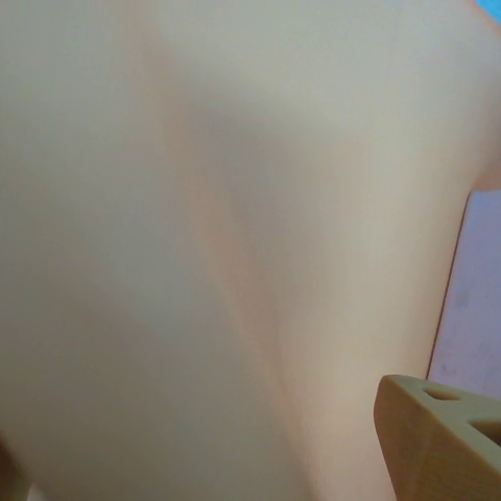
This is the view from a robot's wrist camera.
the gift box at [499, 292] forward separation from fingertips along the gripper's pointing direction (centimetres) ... 5.4
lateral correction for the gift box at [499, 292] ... right
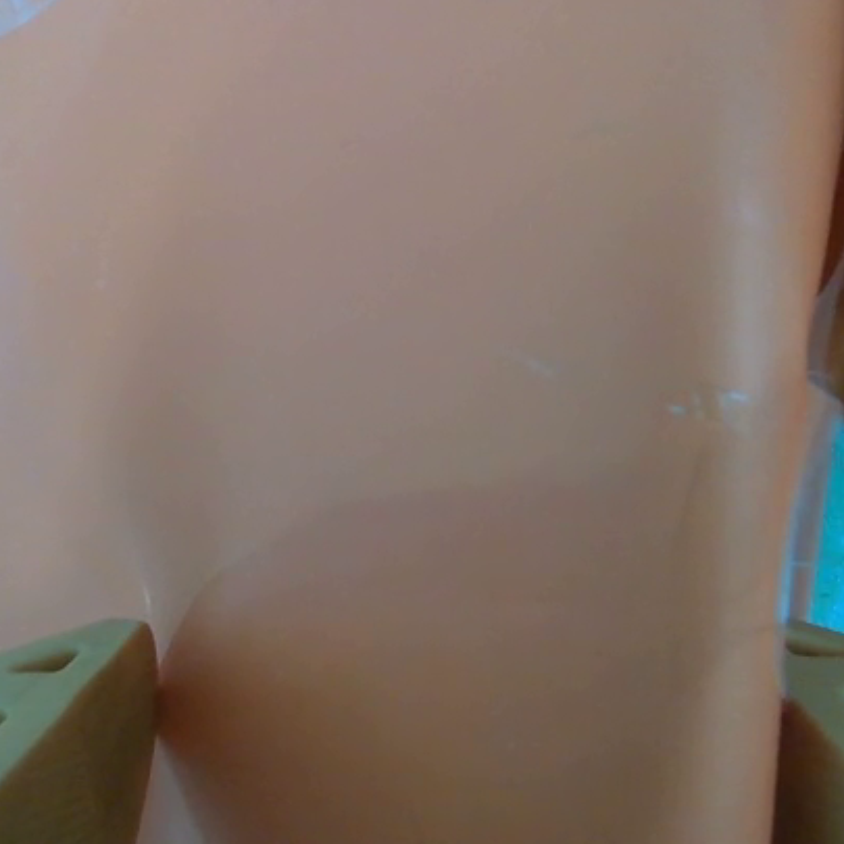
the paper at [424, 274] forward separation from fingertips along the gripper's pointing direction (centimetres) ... 0.8
